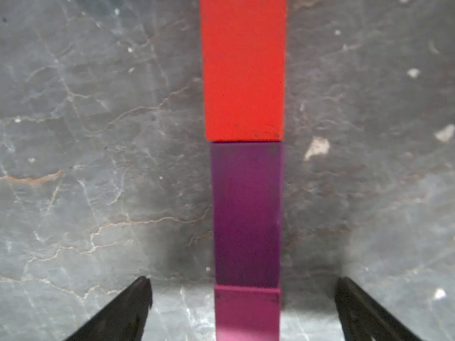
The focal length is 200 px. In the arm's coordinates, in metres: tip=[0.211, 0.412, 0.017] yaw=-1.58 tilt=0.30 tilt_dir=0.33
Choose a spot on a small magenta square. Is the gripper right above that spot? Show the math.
Small magenta square: pixel (247, 313)
Going straight down, the gripper lands at: (249, 285)
Offset right in the image ~ 0.000 m
Offset up in the image ~ -0.005 m
Image right, in the arm's axes = (cos(yaw), sin(yaw)) = (cos(-1.58), sin(-1.58)) = (-0.009, -1.000)
Image up, in the arm's axes = (-sin(yaw), cos(yaw)) = (1.000, -0.009)
Move = offset right * image right + offset up * image up = 0.000 * (-0.009, -1.000) + (-0.005) * (1.000, -0.009) = (-0.005, 0.000) m
Target = tip + move = (0.211, 0.412) + (-0.005, 0.000) = (0.206, 0.412) m
Length of the move = sqrt((-0.005)**2 + 0.000**2) = 0.005 m
Lined up (within 0.02 m)? 0.005 < 0.02, so yes
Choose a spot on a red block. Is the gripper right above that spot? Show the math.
Red block: pixel (243, 69)
Going straight down, the gripper lands at: (249, 285)
Offset right in the image ~ -0.002 m
Offset up in the image ~ 0.088 m
Image right, in the arm's axes = (cos(yaw), sin(yaw)) = (cos(-1.58), sin(-1.58)) = (-0.009, -1.000)
Image up, in the arm's axes = (-sin(yaw), cos(yaw)) = (1.000, -0.009)
Move = offset right * image right + offset up * image up = -0.002 * (-0.009, -1.000) + 0.088 * (1.000, -0.009) = (0.088, 0.001) m
Target = tip + move = (0.211, 0.412) + (0.088, 0.001) = (0.299, 0.413) m
Length of the move = sqrt(0.088**2 + 0.001**2) = 0.088 m
Lined up (within 0.02 m)? 0.088 >= 0.02, so no
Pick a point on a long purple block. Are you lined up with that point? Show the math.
Long purple block: pixel (246, 214)
Going straight down, the gripper lands at: (249, 285)
Offset right in the image ~ 0.000 m
Offset up in the image ~ 0.038 m
Image right, in the arm's axes = (cos(yaw), sin(yaw)) = (cos(-1.58), sin(-1.58)) = (-0.009, -1.000)
Image up, in the arm's axes = (-sin(yaw), cos(yaw)) = (1.000, -0.009)
Move = offset right * image right + offset up * image up = 0.000 * (-0.009, -1.000) + 0.038 * (1.000, -0.009) = (0.038, 0.000) m
Target = tip + move = (0.211, 0.412) + (0.038, 0.000) = (0.249, 0.412) m
Length of the move = sqrt(0.038**2 + 0.000**2) = 0.038 m
Lined up (within 0.02 m)? 0.038 >= 0.02, so no
